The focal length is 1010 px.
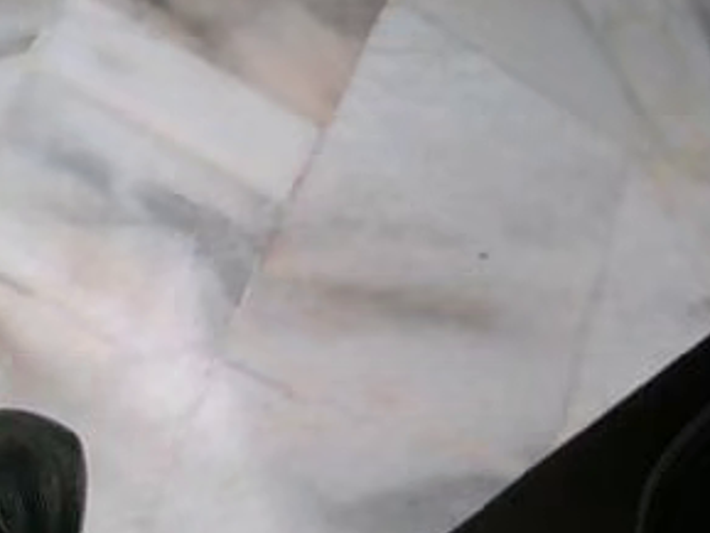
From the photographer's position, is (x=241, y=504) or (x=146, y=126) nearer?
(x=241, y=504)

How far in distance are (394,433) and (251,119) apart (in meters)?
0.36

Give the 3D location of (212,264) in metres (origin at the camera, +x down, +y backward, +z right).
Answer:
(0.000, -0.920, -0.130)

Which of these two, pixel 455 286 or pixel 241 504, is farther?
pixel 455 286

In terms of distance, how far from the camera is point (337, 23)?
1.13 meters

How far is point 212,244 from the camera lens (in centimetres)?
93.1

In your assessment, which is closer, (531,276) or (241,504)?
(241,504)

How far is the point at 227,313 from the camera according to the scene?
35.20 inches

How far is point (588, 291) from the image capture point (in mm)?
1001

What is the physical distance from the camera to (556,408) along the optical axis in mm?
920

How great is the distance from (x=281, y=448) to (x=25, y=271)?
0.27m

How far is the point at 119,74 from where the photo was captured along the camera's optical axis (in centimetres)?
101.9

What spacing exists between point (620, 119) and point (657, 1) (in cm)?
21.8

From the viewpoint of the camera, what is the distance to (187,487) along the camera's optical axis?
0.80 m

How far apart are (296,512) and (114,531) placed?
147mm

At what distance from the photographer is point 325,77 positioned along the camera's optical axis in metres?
1.08

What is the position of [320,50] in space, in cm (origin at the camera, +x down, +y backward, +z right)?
(-22.5, -110.0, -3.7)

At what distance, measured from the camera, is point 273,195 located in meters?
0.98

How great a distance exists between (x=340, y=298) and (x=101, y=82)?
32.5 cm

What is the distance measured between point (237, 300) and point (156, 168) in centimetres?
16.0

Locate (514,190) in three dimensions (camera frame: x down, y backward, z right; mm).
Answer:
(-75, -1047, 163)
